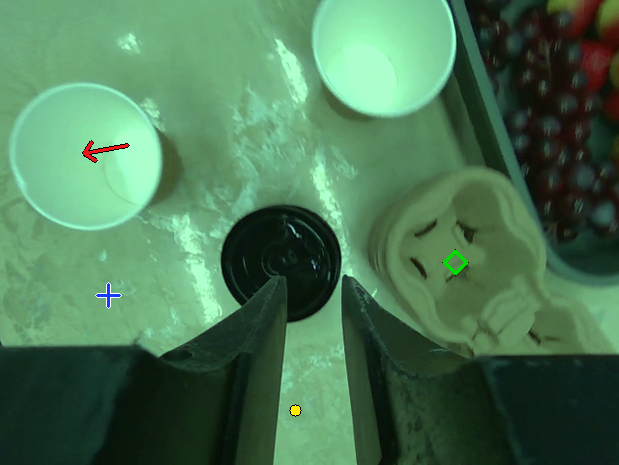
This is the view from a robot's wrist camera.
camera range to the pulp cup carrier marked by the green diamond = 0.299 m
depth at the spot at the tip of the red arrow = 0.293 m
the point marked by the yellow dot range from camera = 0.349 m
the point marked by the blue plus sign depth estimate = 0.328 m
